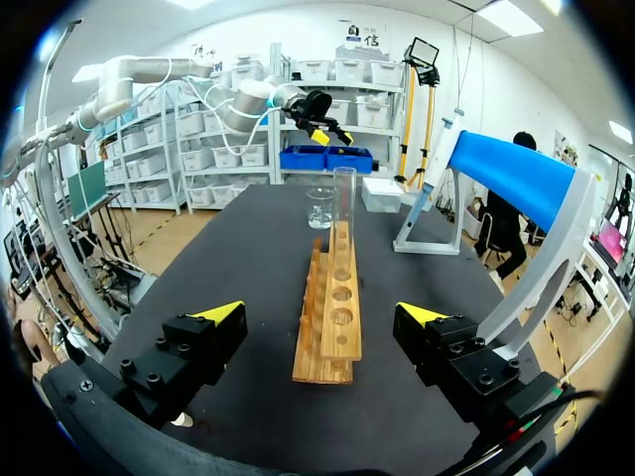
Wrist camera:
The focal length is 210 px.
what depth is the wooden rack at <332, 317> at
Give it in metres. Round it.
Somewhere near 0.19 m.
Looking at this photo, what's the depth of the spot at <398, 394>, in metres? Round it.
The camera is 0.18 m from the spot at <398, 394>.
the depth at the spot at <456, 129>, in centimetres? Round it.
Somewhere near 25 cm.
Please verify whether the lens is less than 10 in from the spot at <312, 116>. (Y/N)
N
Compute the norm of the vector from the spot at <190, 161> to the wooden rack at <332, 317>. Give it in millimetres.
The distance is about 2408 mm.
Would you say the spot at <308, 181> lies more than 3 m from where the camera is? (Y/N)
N
